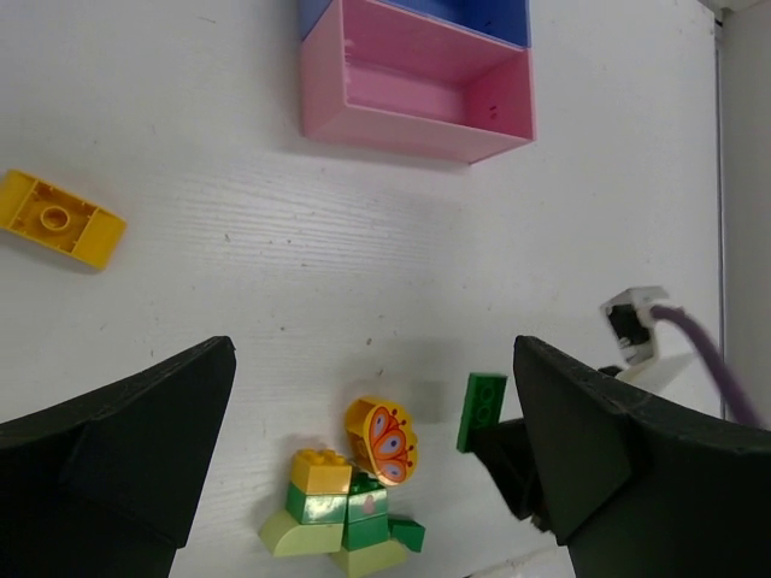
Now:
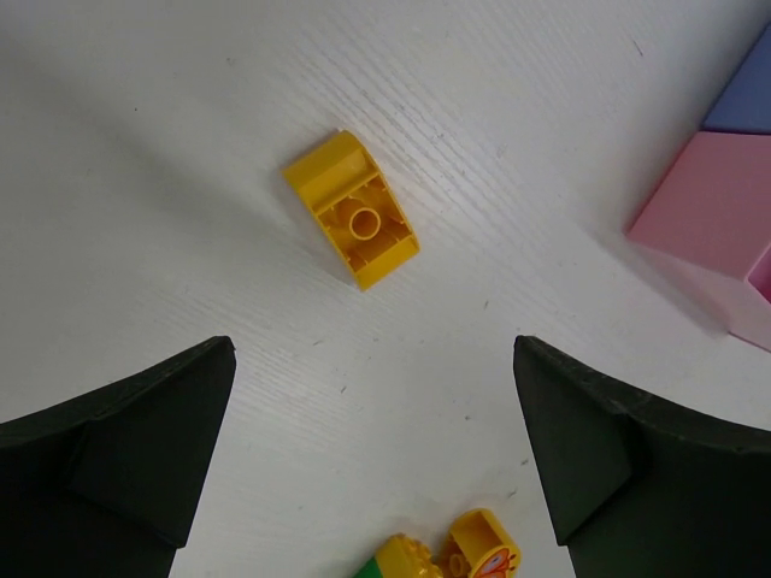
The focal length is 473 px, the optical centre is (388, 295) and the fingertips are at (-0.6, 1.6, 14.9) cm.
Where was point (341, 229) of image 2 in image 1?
[36, 228]
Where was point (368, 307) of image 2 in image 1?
[124, 282]
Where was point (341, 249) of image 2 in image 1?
[47, 242]
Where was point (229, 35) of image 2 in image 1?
out of view
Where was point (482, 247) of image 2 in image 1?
[188, 199]
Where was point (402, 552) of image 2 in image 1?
[313, 466]
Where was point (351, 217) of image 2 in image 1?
[41, 217]
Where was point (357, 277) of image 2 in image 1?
[78, 256]
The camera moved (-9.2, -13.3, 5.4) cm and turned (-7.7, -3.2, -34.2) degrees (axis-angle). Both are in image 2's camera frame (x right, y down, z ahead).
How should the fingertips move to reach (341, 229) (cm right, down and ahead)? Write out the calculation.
Same point in image 1: (36, 228)
Lens distortion: small
Without the rotation = (36, 228) rotated by (7.7, 3.2, 34.2) degrees = (173, -17)
Parallax in y = -17 - 229 = -246 px
Pixels from centre = -17 - 295 = -312 px
Depth = (focal length · move down - pixels from centre · move ahead) / parallax = (473 · (-13.3) - (-312) · 5.4) / (-246) = (-6290.9 - (-1684.8)) / (-246) = -4606.1 / (-246) = 18.7 cm
Right of the camera = (x - centre x) · depth / focal length = (341 - 388) · 18.7 / 473 = -1.9 cm
Down from the camera = (y - centre y) · depth / focal length = (229 - 295) · 18.7 / 473 = -2.6 cm
Offset = (right, down, depth) - fingertips = (-1.9, -2.6, 18.7) - (-0.6, 1.6, 14.9) = (-1.3, -4.2, 3.8) cm
Would the fingertips close on that exact spot? no
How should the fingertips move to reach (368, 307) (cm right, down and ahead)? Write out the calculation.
Same point in image 1: (124, 282)
Lens distortion: small
Without the rotation = (124, 282) rotated by (7.7, 3.2, 34.2) degrees = (219, 82)
Parallax in y = 82 - 307 = -225 px
Pixels from centre = 82 - 295 = -213 px
Depth = (focal length · move down - pixels from centre · move ahead) / parallax = (473 · (-13.3) - (-213) · 5.4) / (-225) = (-6290.9 - (-1150.2)) / (-225) = -5140.7 / (-225) = 22.8 cm
Right of the camera = (x - centre x) · depth / focal length = (368 - 388) · 22.8 / 473 = -1.0 cm
Down from the camera = (y - centre y) · depth / focal length = (307 - 295) · 22.8 / 473 = 0.6 cm
Offset = (right, down, depth) - fingertips = (-1.0, 0.6, 22.8) - (-0.6, 1.6, 14.9) = (-0.4, -1.0, 7.9) cm
Would the fingertips close on that exact spot? no
